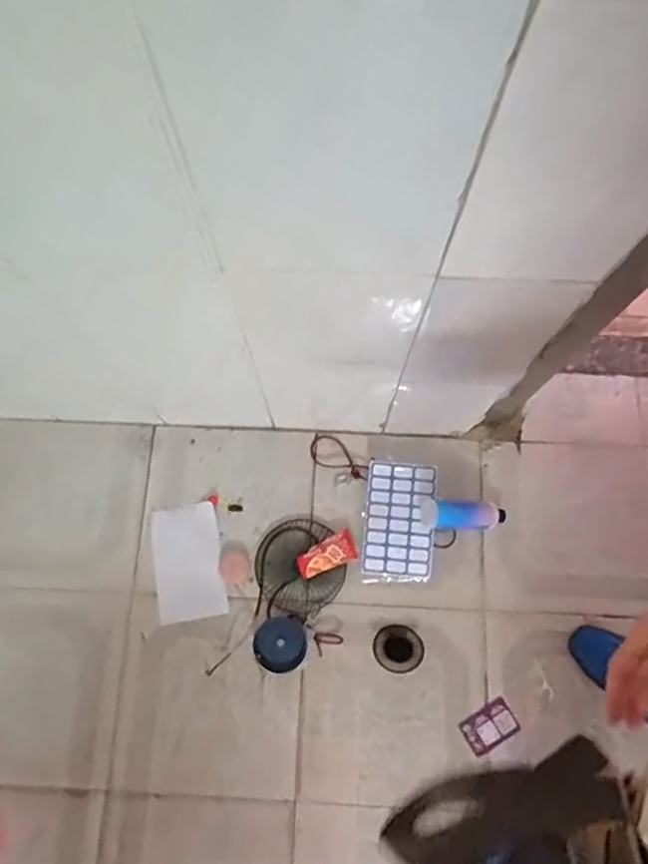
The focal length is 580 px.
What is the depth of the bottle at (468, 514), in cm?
98.3
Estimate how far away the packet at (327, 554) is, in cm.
98.3
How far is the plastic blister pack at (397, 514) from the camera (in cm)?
99.4
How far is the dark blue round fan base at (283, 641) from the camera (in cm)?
94.5
